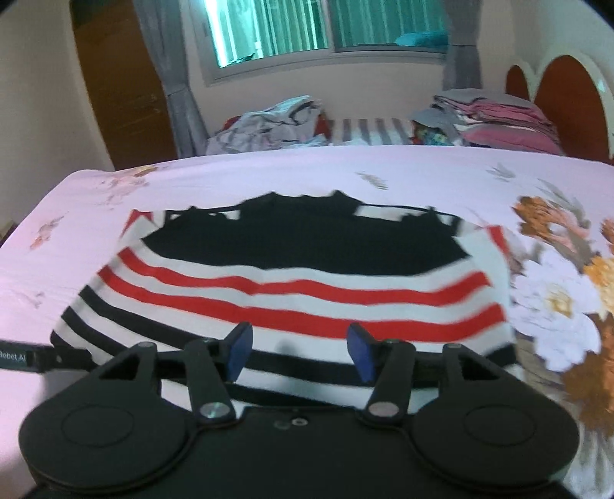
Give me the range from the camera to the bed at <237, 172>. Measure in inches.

around 19.2 inches

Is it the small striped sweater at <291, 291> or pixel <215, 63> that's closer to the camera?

the small striped sweater at <291, 291>

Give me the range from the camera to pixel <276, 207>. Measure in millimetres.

around 369 millimetres

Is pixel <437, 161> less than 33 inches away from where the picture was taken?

yes

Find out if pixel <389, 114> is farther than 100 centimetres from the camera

yes

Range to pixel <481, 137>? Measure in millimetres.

around 732 millimetres

